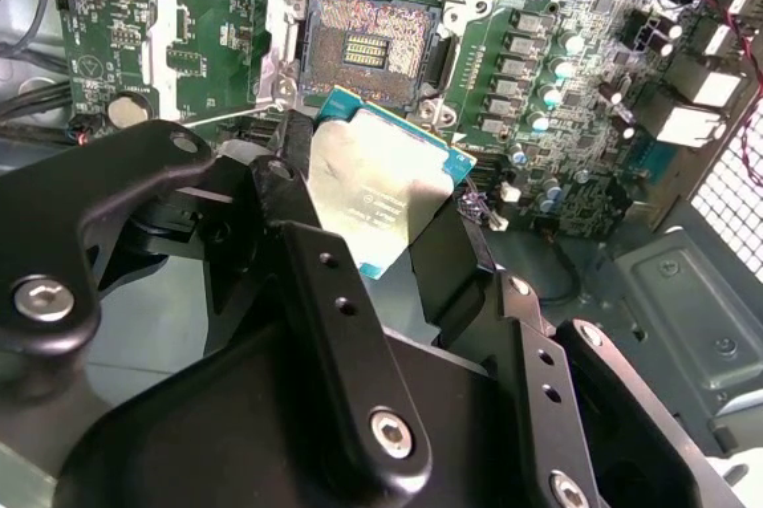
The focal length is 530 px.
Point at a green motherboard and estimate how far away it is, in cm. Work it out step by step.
Location: (546, 31)
Edge pixels: (70, 64), (742, 64)
Size in the image = 742 - 70 = 672 px
Physical size ~ 30.8 cm
Distance from the camera = focal length * physical size / size in the image = 530 * 30.8 / 672 = 24.3 cm
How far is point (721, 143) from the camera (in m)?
0.233
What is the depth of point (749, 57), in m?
0.222
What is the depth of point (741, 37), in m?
0.222
